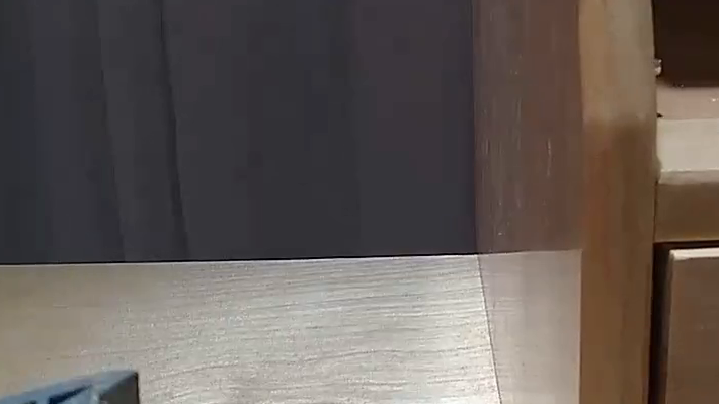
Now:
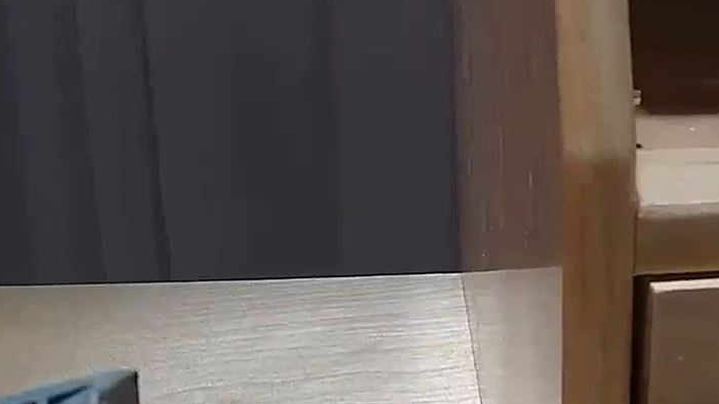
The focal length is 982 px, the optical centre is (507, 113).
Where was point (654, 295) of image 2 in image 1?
[675, 263]
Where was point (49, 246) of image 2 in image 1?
[67, 228]
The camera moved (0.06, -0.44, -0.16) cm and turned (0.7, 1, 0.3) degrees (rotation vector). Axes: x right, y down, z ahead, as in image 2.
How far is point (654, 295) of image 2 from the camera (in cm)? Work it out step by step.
Match in image 1: (675, 263)
Lens distortion: small
Without the rotation = (675, 263) rotated by (-0.7, -1, -0.3) degrees = (659, 274)
Parallax in y = 274 - 295 = -21 px
Pixels from centre = 274 - 113 = 161 px
Depth = (focal length × move down - pixels from centre × move ahead) / parallax = (982 × (-0.44) - 161 × (-0.16)) / (-21) = (-432.08 - (-25.76)) / (-21) = -406.32 / (-21) = 19.3 cm
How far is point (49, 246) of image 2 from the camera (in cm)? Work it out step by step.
Match in image 1: (67, 228)
Lens distortion: too large to triangulate
Depth ≈ 109.7 cm
